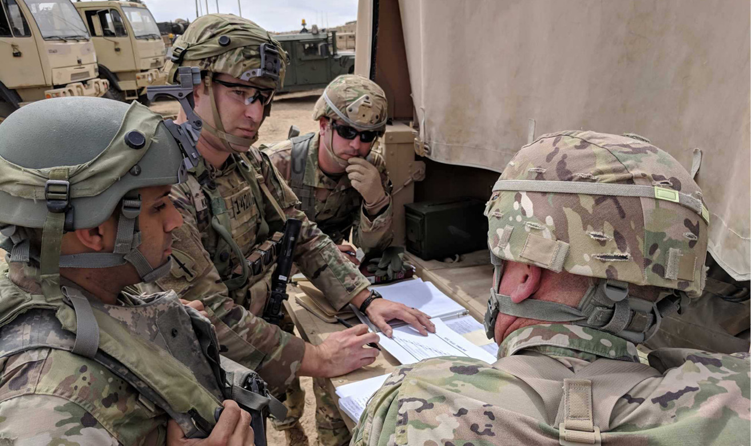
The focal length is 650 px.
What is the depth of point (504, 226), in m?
0.86
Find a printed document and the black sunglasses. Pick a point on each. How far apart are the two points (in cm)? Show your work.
Printed document: pixel (431, 344), depth ≈ 132.7 cm
Black sunglasses: pixel (247, 90), depth ≈ 140.8 cm
Difference in the image plane ≈ 66.0 cm
Depth difference = 140.8 − 132.7 = 8.1 cm
Total distance = √(difference in the image plane² + depth difference²) = √(66.0² + 8.1²) = 66.5 cm
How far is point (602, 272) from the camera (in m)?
0.80
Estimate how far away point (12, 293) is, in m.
0.84
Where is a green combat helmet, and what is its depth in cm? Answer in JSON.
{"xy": [600, 229], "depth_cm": 80.1}
